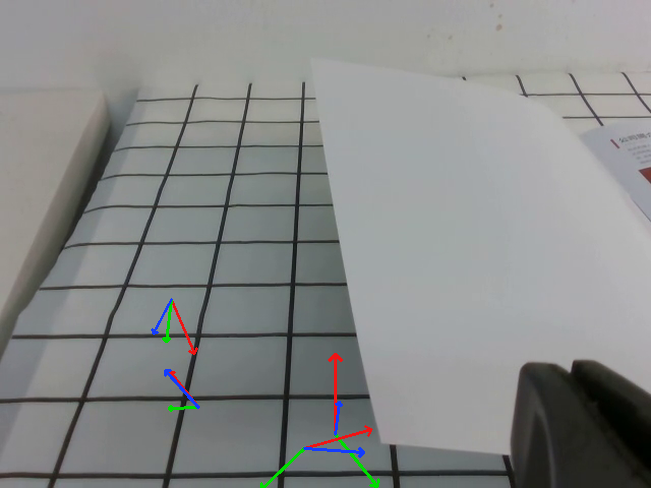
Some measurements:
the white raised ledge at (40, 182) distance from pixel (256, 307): 20.8 cm.
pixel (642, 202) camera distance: 42.0 cm.
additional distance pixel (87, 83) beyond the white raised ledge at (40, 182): 11.1 cm.
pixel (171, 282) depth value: 37.1 cm.
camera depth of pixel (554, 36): 54.9 cm.
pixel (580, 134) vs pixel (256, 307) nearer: Pixel (256, 307).
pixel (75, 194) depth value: 46.6 cm.
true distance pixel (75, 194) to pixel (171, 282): 14.8 cm.
